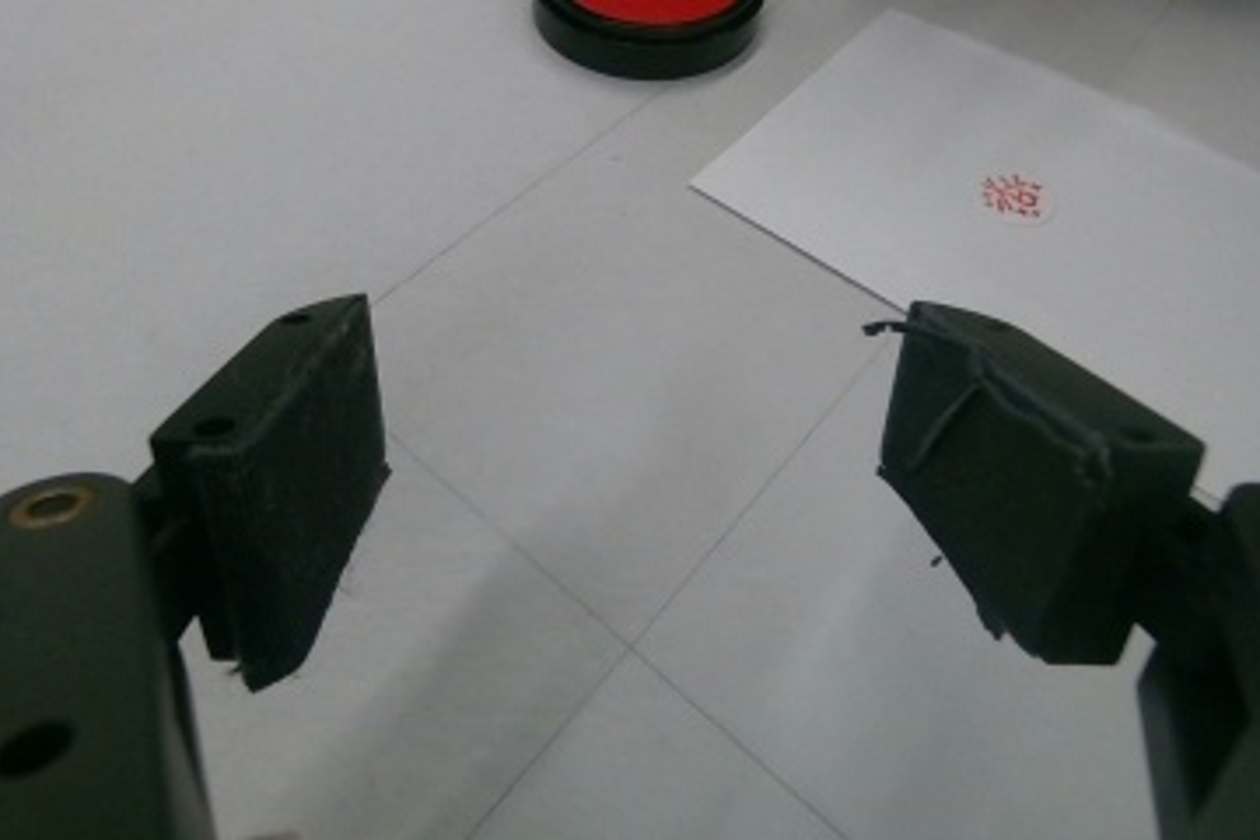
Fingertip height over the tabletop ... 0.046 m
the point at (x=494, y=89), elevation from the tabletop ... 0.000 m
